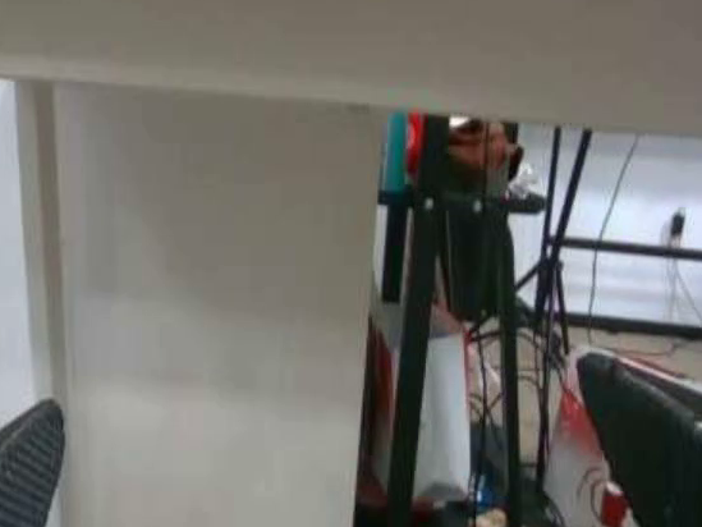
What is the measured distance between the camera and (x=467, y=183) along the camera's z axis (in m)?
0.988

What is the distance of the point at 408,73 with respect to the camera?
0.241 metres

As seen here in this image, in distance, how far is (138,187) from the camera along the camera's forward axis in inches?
32.61

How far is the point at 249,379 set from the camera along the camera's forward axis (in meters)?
0.871

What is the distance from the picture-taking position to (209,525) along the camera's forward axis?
90.2 cm

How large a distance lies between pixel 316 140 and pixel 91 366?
404mm

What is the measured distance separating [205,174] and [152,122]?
87 mm

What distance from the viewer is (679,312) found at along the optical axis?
118.82 inches

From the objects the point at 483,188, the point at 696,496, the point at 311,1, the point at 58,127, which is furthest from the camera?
the point at 483,188

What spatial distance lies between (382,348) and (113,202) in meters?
0.518

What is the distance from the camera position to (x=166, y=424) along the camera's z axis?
87.7 cm

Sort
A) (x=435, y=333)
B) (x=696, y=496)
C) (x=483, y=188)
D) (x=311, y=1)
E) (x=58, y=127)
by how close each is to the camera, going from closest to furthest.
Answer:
(x=696, y=496) < (x=311, y=1) < (x=58, y=127) < (x=483, y=188) < (x=435, y=333)

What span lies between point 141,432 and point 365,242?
0.387 metres

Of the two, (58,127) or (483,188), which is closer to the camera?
(58,127)

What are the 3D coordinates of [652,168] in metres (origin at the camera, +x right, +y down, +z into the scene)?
(1.290, -0.298, 2.933)

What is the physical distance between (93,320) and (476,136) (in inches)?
23.70

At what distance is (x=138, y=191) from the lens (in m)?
0.829

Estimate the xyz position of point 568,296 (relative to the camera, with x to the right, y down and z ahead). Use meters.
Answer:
(0.978, 0.122, 3.001)

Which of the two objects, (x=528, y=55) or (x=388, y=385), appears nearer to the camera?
(x=528, y=55)

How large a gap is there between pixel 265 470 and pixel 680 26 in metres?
0.750

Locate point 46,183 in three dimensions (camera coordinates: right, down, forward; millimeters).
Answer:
(-371, -75, 728)

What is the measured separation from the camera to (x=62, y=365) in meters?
0.785

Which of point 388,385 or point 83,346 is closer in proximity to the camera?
point 83,346
